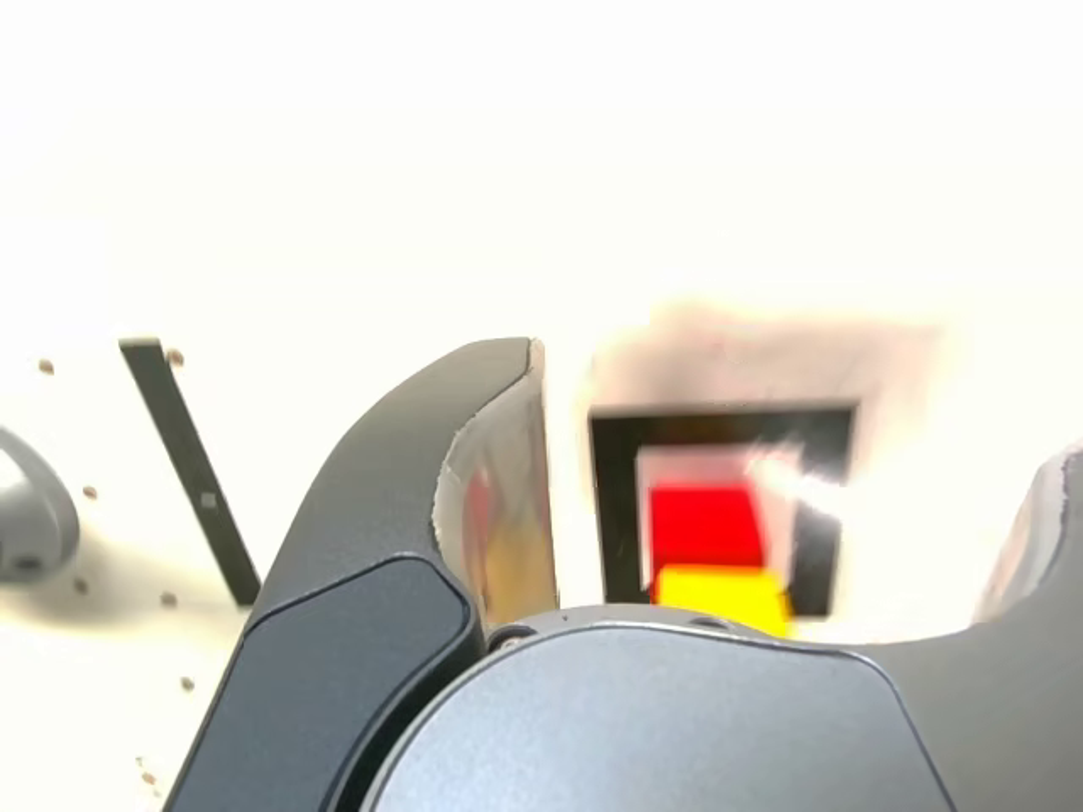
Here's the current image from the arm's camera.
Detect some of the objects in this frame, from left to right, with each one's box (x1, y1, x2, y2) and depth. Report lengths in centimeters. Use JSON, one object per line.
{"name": "gray cylindrical object", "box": [0, 428, 80, 584], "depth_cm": 31.6}
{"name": "black metal strip", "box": [120, 340, 261, 606], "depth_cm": 27.3}
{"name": "black square frame", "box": [589, 403, 856, 617], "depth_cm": 24.4}
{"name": "red block", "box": [650, 484, 767, 577], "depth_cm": 24.3}
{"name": "yellow block", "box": [657, 565, 792, 638], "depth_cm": 21.8}

